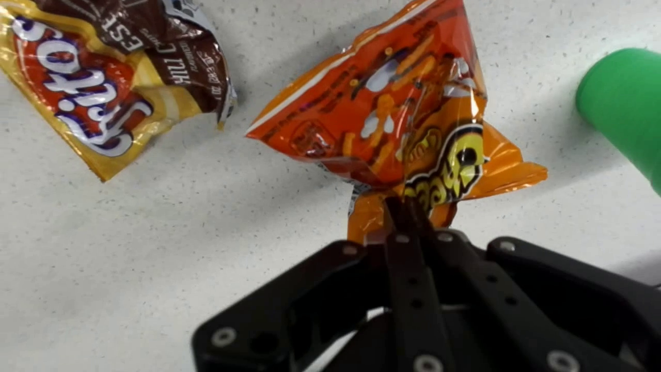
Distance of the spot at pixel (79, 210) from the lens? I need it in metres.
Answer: I'd say 0.291 m.
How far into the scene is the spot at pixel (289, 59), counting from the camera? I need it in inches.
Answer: 9.6 in or so.
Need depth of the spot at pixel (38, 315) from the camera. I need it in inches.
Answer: Maybe 14.1 in.
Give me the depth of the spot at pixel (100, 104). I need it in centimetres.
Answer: Close to 21.9 cm.
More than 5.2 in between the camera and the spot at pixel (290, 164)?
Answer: Yes.
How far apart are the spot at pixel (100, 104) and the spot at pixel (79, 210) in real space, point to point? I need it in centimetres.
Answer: roughly 11.6 cm
